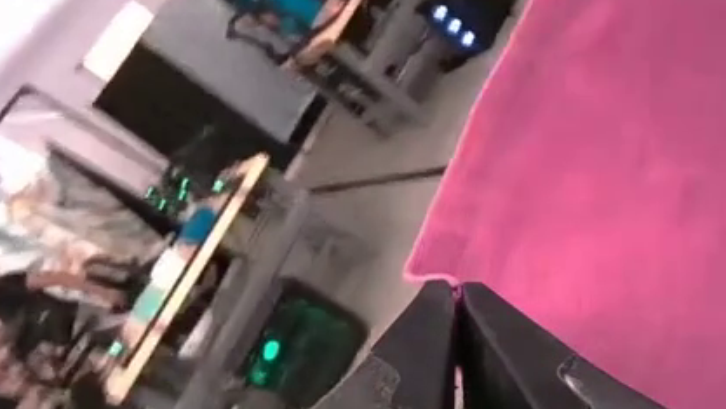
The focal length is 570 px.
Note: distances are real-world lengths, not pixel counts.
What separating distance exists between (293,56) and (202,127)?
2.711ft

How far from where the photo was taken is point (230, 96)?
418.9cm

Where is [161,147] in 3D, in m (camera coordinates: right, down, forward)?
(-1.397, -0.399, 4.031)

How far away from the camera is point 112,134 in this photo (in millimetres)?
4075

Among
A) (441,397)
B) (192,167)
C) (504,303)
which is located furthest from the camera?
(192,167)

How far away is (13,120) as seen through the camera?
3.93 metres

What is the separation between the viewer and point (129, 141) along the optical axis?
13.495ft

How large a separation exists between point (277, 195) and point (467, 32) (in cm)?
170.2

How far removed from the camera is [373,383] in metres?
0.07

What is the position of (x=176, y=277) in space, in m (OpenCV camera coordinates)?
(-0.781, 0.309, 2.431)

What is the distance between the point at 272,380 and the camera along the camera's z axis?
2471 mm

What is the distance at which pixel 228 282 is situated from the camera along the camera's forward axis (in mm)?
2697

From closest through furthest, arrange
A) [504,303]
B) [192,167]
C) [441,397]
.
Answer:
[441,397] < [504,303] < [192,167]

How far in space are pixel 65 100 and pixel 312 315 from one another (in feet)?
8.83

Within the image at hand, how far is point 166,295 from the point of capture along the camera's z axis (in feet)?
7.92

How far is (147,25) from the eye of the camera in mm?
4144

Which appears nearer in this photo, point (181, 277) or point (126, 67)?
point (181, 277)

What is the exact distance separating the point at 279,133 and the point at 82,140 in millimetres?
1340

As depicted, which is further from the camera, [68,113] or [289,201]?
[68,113]

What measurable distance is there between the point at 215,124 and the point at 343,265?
1.59 m

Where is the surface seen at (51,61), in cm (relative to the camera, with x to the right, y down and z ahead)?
(-213.3, -98.1, 402.0)

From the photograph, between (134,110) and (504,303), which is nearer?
(504,303)
